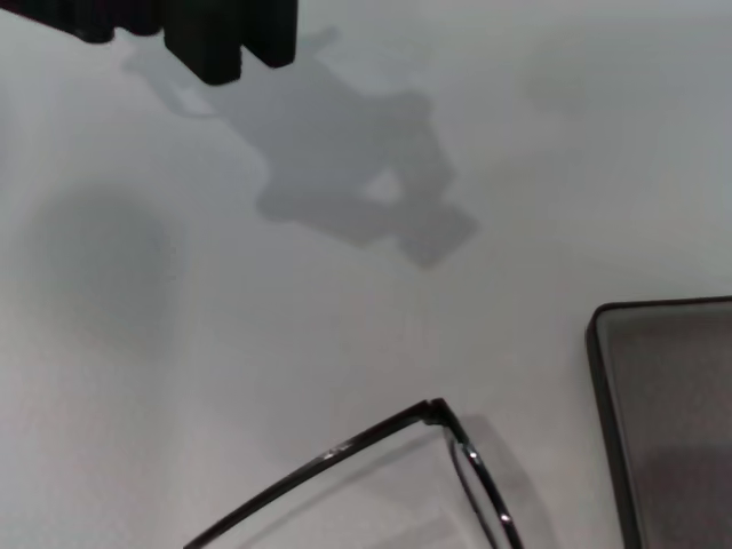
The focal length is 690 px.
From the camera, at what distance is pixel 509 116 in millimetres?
316

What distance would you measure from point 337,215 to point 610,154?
0.399 ft

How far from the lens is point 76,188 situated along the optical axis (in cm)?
30.7

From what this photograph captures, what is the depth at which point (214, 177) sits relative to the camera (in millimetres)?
308

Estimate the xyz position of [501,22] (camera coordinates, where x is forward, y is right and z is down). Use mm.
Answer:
(340, 62, -124)

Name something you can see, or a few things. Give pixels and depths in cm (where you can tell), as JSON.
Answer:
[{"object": "glasses", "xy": [344, 450]}, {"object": "case", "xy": [675, 413], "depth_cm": 25.6}]

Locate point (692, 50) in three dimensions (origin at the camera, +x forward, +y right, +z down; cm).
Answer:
(32.5, 14.8, -10.5)

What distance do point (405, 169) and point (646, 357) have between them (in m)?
0.126

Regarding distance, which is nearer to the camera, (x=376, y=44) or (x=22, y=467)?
(x=22, y=467)

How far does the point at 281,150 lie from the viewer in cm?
31.3

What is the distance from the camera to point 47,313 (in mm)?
282

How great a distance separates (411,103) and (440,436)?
0.503 feet

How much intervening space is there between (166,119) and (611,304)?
21.2cm

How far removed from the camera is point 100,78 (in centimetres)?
33.3

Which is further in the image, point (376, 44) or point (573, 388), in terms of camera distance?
point (376, 44)

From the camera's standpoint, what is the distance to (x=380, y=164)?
0.309m

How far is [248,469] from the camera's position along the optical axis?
255mm
